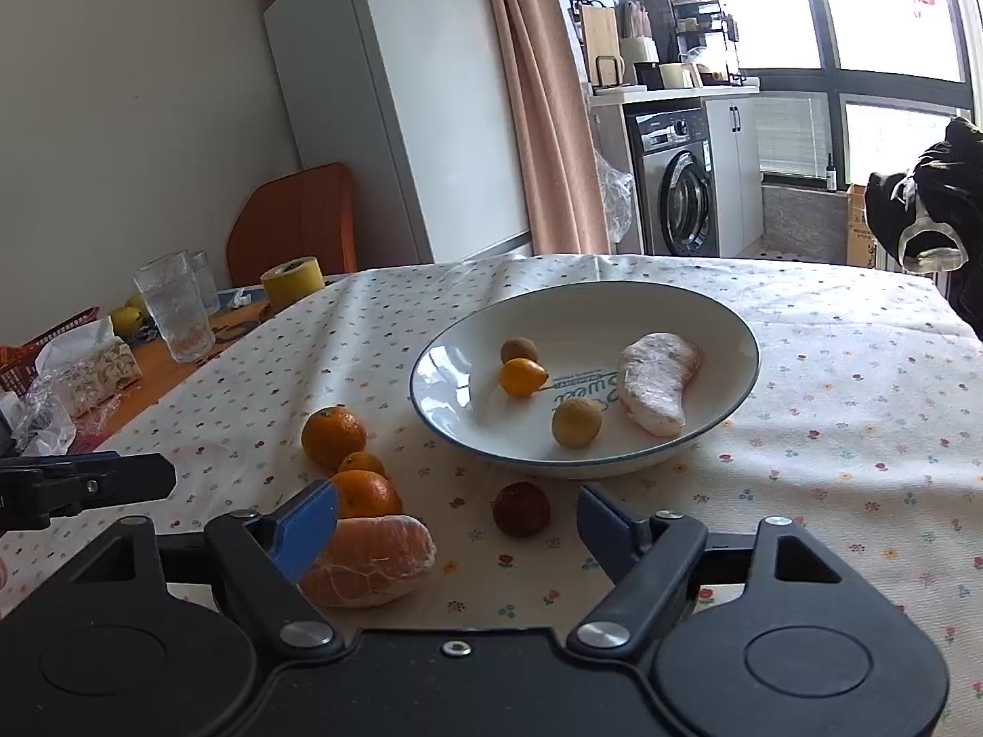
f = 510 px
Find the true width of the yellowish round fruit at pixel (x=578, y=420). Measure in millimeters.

26 millimeters

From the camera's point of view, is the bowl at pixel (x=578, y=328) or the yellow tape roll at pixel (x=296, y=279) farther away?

the yellow tape roll

